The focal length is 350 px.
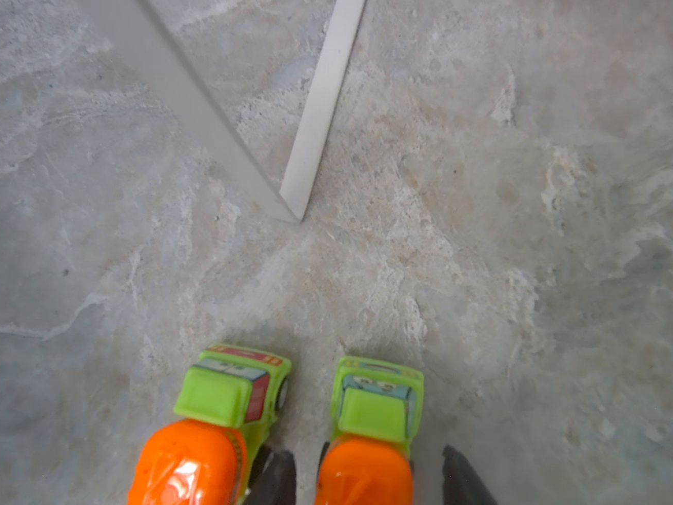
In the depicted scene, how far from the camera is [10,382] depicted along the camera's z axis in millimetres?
138

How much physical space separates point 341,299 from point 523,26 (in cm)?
13.4

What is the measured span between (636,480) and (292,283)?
0.137 metres

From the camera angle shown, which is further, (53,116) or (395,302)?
(53,116)

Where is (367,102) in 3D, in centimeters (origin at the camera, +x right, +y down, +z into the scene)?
(1.3, -5.8, 14.7)

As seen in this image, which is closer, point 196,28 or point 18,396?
point 18,396

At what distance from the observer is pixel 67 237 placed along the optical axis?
0.489 ft

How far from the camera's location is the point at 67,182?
6.10 inches

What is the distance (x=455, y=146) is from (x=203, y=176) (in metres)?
0.102

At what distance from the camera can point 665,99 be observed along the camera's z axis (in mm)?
131

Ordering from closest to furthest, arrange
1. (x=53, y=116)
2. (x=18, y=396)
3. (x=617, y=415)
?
(x=617, y=415) → (x=18, y=396) → (x=53, y=116)

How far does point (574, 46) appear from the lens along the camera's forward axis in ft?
0.464

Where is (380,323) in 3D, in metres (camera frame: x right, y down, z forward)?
(0.016, 0.025, 0.126)

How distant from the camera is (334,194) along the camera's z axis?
0.457ft

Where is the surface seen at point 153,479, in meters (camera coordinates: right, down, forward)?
(-0.046, 0.054, 0.089)

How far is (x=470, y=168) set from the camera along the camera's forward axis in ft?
0.443

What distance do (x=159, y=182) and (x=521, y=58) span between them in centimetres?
15.8

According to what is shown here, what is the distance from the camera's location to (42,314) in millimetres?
143

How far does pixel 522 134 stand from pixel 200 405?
14.6 centimetres

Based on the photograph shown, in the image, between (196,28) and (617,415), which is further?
(196,28)

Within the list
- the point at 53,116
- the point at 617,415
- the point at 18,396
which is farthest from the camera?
the point at 53,116

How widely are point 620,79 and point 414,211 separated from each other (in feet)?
0.334

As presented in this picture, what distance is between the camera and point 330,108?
146mm
